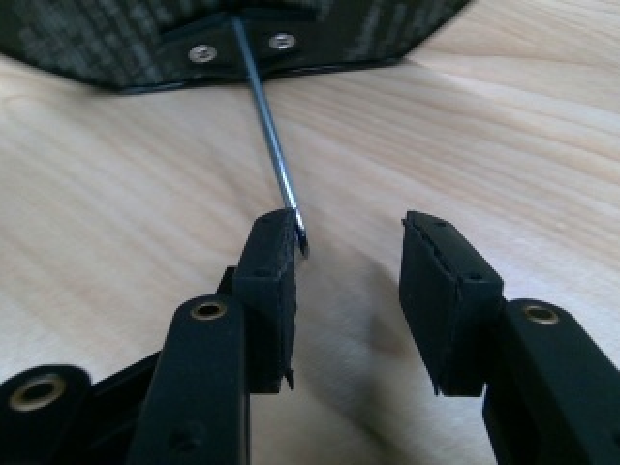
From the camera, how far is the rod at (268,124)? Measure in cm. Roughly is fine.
13

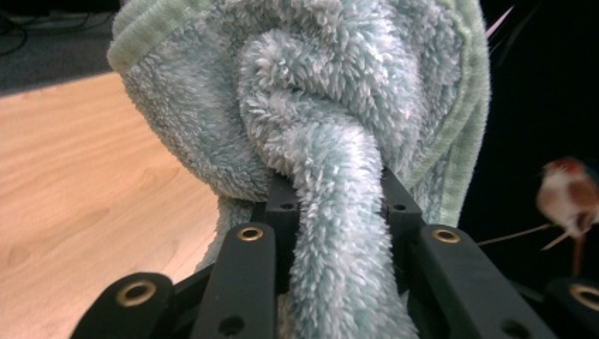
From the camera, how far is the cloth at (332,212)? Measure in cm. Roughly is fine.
7

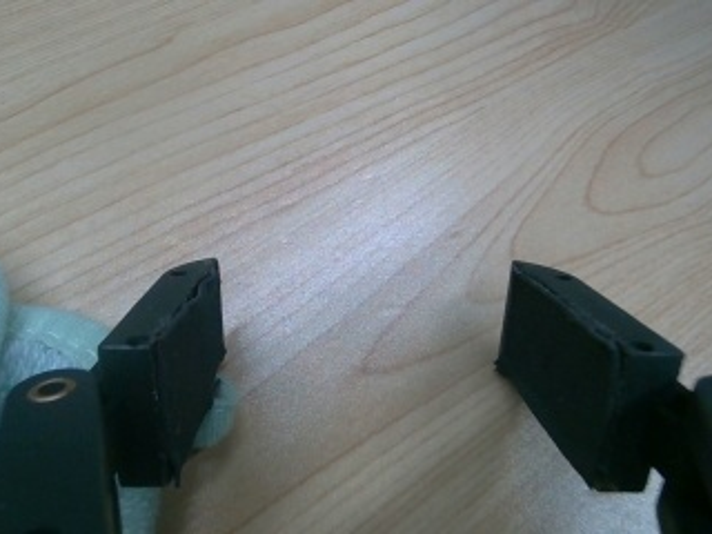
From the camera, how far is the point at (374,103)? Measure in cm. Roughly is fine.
15

